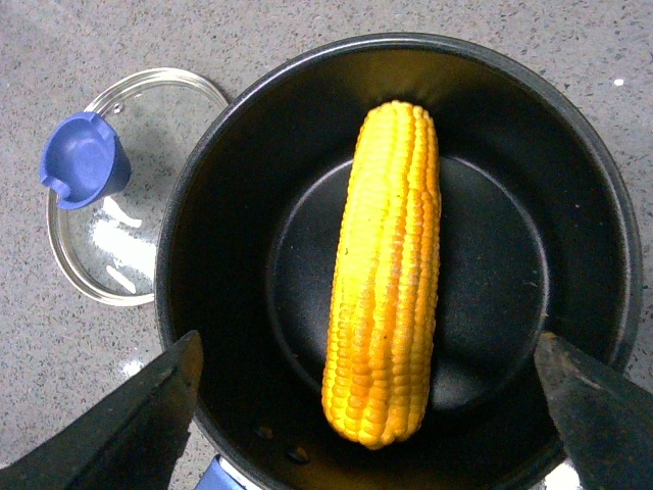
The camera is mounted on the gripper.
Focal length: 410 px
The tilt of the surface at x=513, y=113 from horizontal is 87 degrees.
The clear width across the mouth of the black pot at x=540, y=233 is 164 mm.
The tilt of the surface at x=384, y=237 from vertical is 81 degrees.
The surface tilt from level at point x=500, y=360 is 2 degrees.
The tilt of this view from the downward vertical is 22 degrees.
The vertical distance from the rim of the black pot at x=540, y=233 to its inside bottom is 81 mm.
